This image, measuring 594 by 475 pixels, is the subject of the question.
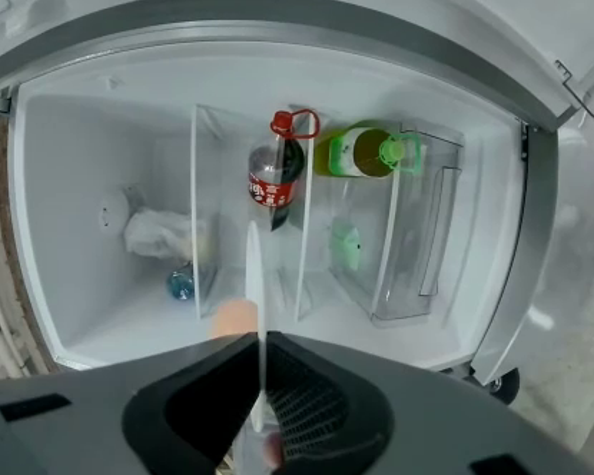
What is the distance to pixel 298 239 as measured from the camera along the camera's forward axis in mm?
689

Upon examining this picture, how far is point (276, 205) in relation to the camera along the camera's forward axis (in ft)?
1.469

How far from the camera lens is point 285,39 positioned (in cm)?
15.5

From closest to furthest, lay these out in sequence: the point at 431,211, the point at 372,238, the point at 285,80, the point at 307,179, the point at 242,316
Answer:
the point at 242,316 < the point at 285,80 < the point at 307,179 < the point at 431,211 < the point at 372,238

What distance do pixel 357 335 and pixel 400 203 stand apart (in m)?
0.272

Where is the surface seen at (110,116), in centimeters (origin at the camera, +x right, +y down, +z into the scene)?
(-34.1, -23.0, 28.4)

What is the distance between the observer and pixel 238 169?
0.605 m

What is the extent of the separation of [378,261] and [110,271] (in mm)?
597

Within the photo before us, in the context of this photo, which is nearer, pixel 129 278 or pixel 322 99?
pixel 322 99

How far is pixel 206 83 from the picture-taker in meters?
0.235

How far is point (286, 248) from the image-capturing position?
0.692 meters

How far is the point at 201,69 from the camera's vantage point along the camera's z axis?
0.649 ft

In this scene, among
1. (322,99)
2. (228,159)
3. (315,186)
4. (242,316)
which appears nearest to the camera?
(242,316)

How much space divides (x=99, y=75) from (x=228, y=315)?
0.311m

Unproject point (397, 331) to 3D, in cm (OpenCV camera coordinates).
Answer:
(21.9, 20.0, 43.7)

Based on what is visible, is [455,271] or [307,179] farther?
[455,271]

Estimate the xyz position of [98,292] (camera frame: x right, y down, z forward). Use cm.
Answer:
(-39.2, 11.5, 32.0)

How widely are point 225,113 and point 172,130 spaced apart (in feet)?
0.657

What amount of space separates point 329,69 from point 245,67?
0.320 feet

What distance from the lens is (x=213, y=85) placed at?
241 millimetres

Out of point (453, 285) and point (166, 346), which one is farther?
point (453, 285)

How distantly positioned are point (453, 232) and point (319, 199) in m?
0.373

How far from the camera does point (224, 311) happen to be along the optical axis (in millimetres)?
141
